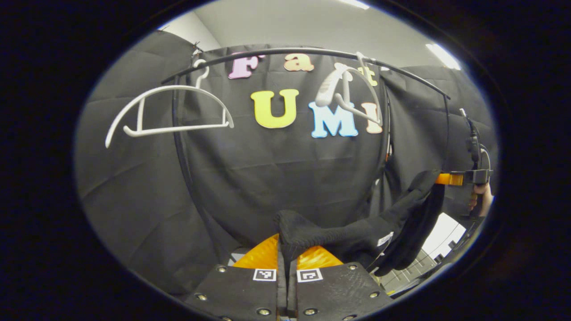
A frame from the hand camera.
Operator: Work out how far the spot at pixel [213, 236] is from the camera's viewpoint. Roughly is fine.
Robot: The depth is 88 centimetres.
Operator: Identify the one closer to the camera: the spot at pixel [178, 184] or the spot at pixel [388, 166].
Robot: the spot at pixel [178, 184]
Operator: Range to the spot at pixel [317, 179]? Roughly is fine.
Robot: 110 centimetres.
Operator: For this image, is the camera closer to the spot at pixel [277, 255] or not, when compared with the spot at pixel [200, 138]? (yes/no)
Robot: yes
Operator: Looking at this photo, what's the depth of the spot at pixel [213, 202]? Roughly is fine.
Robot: Maybe 97 centimetres.
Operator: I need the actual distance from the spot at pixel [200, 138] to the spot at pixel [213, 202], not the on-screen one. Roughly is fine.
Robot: Estimated: 56 centimetres.
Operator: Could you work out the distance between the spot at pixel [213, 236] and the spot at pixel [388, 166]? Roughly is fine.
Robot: roughly 177 centimetres
